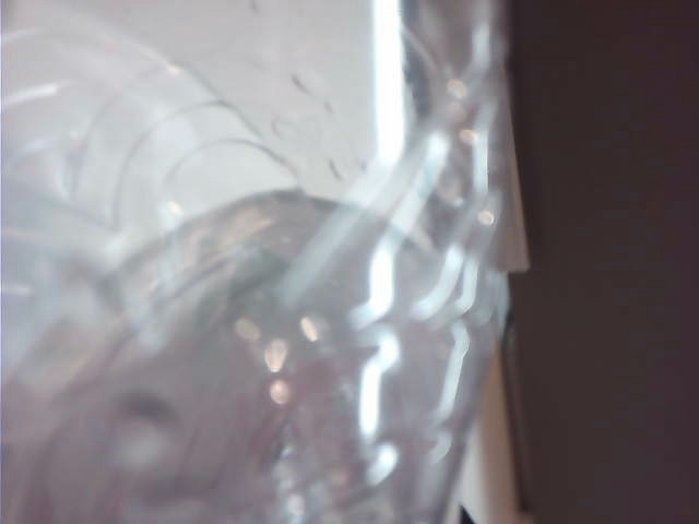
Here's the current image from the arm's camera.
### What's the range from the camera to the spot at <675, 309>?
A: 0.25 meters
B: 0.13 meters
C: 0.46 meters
C: 0.46 meters

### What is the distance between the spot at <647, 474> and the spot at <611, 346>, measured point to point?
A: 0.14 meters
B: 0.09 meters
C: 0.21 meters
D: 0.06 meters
A: 0.14 meters

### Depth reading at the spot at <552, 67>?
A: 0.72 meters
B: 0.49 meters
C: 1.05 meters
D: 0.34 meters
B: 0.49 meters

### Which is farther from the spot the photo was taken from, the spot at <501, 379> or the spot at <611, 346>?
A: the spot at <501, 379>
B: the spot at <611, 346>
A: the spot at <501, 379>

